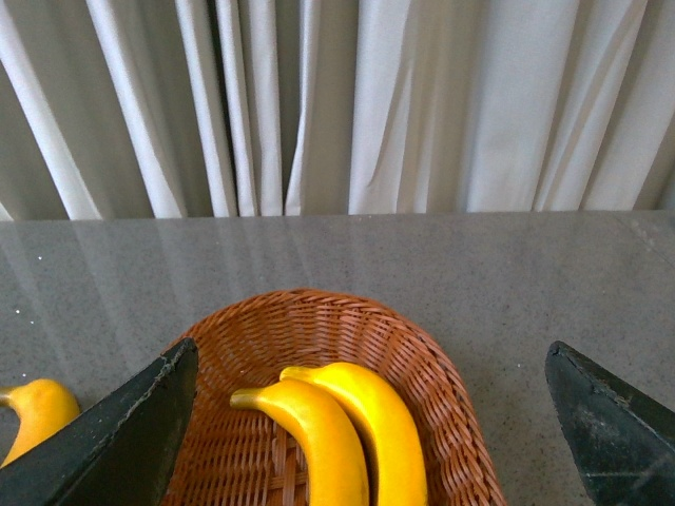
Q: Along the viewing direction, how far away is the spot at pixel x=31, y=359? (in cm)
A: 41.6
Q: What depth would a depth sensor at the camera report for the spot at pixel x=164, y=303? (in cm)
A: 48.8
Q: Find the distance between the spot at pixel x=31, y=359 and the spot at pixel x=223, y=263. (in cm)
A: 23.0
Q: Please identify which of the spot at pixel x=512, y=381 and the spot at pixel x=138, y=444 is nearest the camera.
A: spot at pixel x=138, y=444
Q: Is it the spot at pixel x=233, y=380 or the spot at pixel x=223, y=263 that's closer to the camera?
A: spot at pixel x=233, y=380
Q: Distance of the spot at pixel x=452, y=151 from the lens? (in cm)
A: 62.4
